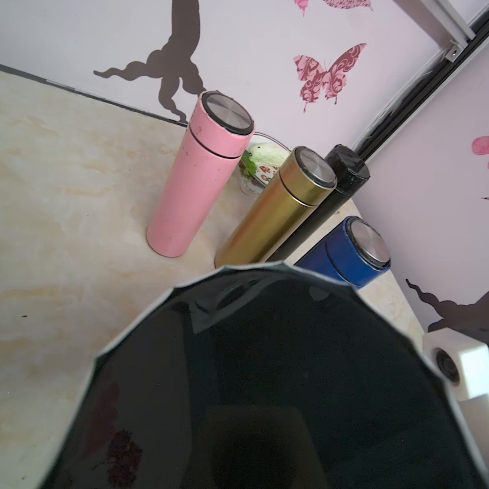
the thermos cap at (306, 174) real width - 5.8 cm.
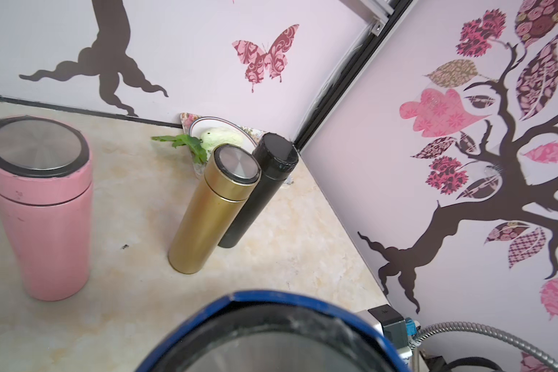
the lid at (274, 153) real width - 5.9 cm.
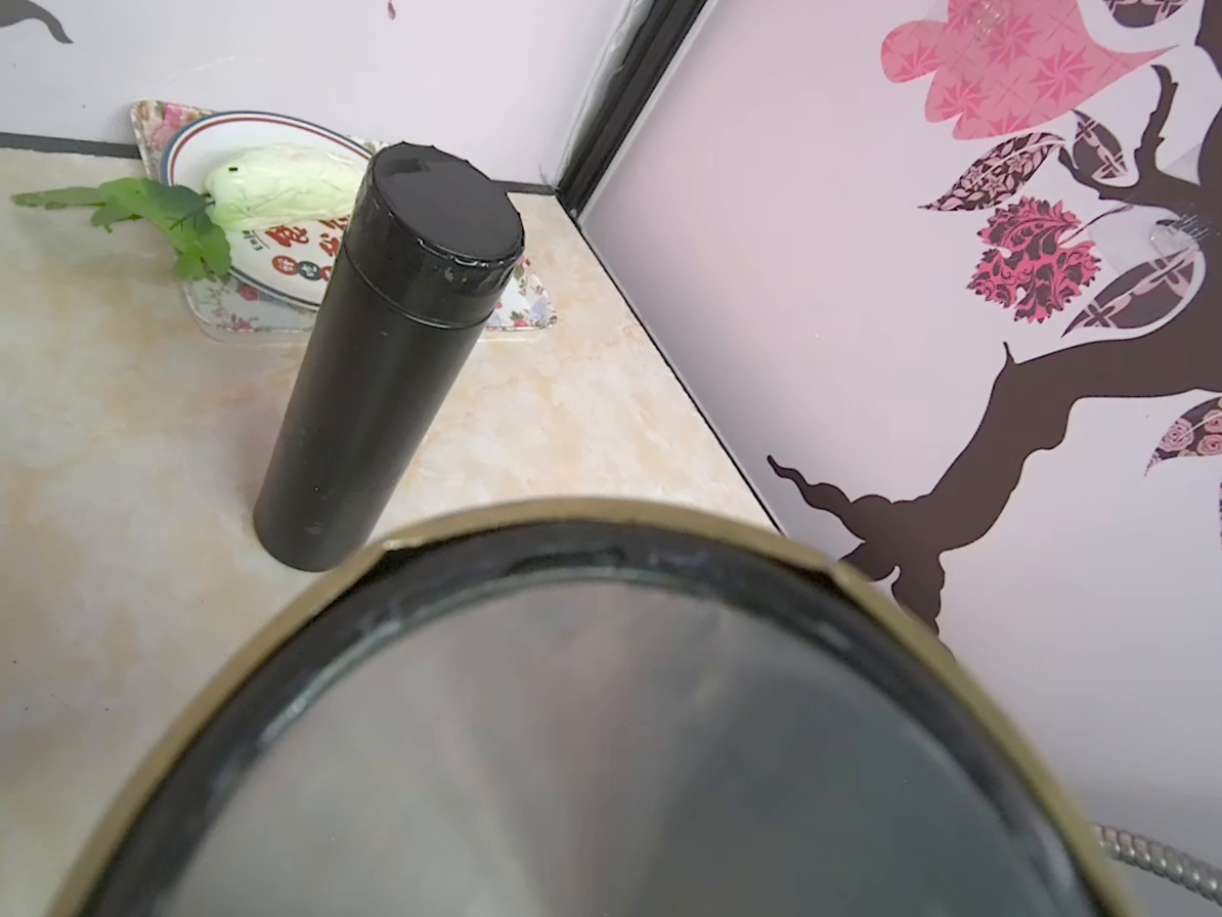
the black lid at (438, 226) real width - 5.7 cm.
